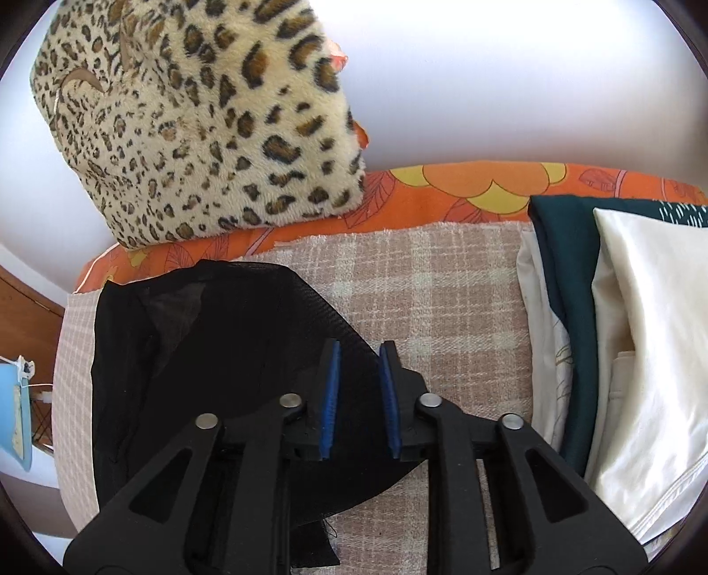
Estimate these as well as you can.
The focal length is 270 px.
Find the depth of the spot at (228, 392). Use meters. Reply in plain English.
Roughly 0.147 m from the viewpoint.
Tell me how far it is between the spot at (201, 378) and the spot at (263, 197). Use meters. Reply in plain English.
Straight line: 0.139 m.
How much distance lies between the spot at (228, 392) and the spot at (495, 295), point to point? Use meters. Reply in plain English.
0.170 m
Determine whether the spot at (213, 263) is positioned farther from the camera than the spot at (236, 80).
yes
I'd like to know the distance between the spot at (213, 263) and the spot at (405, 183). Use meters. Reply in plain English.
0.171 m or so.
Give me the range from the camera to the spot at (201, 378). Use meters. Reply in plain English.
Close to 0.159 m.
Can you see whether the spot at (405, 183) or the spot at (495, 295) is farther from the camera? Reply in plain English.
The spot at (405, 183) is deeper.
